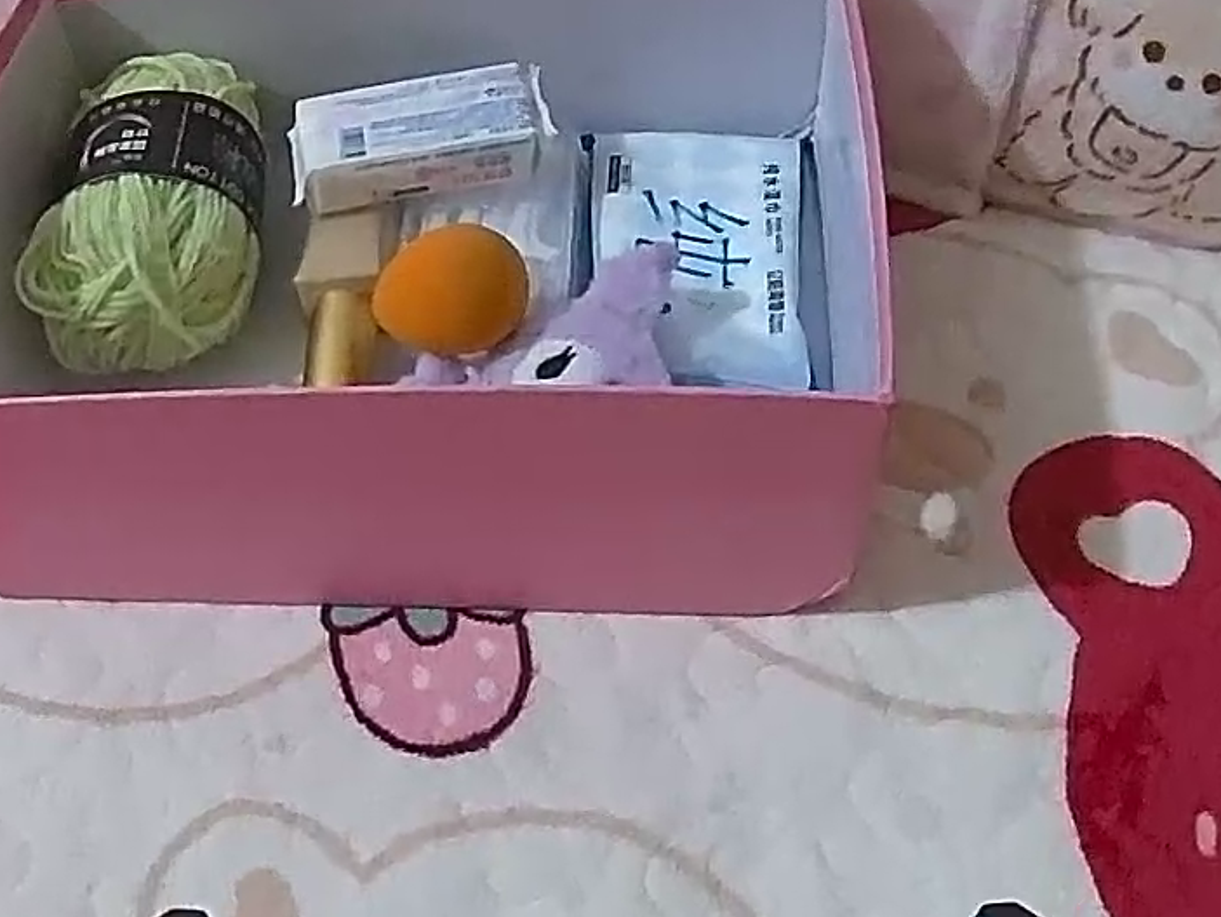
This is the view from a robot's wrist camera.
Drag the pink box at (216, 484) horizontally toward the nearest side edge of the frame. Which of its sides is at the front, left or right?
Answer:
left
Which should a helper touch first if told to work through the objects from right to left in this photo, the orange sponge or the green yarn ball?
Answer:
the orange sponge
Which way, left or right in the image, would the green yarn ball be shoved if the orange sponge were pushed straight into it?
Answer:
left
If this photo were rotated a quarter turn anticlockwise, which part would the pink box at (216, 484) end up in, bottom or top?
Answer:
bottom
